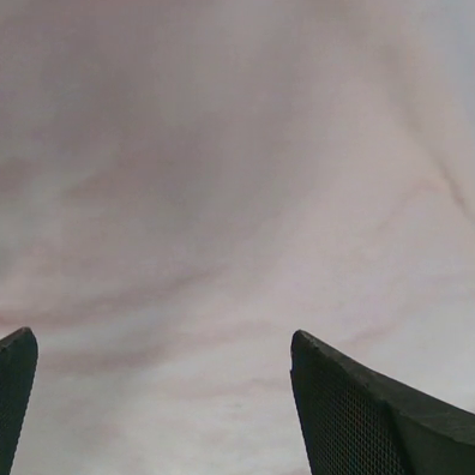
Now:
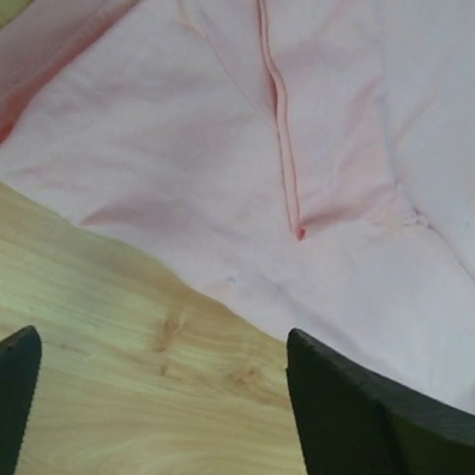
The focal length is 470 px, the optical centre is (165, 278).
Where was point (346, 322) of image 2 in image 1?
hidden
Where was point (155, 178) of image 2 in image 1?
hidden
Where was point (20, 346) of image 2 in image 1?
on the gripper
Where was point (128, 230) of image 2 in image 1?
out of view
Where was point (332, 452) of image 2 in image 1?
on the gripper
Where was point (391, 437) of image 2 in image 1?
on the gripper
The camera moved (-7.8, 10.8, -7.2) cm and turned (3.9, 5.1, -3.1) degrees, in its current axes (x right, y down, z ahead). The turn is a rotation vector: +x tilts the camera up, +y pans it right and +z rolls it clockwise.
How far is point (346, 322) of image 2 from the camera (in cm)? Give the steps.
Same point in image 1: hidden, so can't triangulate
Depth ≈ 37.5 cm
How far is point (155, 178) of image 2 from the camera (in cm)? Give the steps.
Same point in image 1: hidden, so can't triangulate
Depth ≈ 25.2 cm
